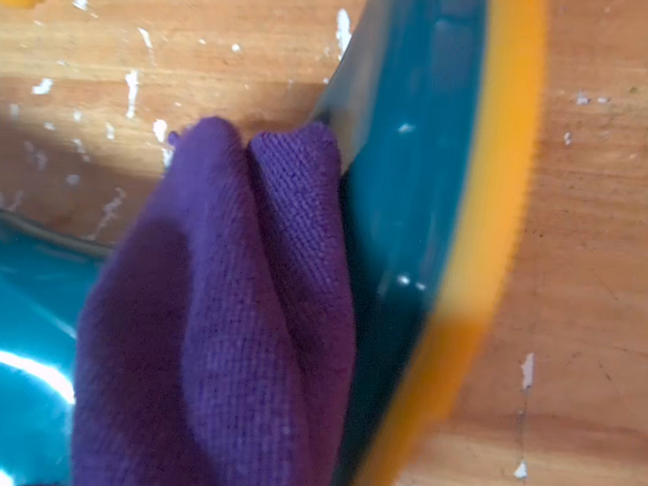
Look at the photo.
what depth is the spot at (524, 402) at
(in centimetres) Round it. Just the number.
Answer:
16
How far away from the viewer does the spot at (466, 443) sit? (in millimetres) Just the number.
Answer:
165
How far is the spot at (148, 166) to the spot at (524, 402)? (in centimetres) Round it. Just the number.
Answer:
18
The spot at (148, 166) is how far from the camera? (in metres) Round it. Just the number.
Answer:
0.19
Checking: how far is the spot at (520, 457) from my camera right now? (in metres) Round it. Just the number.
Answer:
0.16
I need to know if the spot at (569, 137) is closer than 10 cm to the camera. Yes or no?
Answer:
No.
